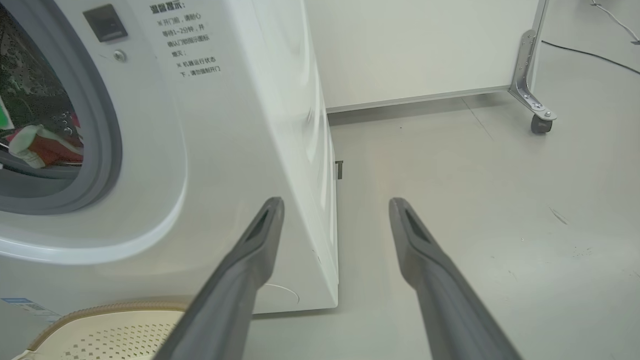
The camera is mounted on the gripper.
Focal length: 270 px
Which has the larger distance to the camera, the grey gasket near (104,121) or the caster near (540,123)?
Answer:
The caster.
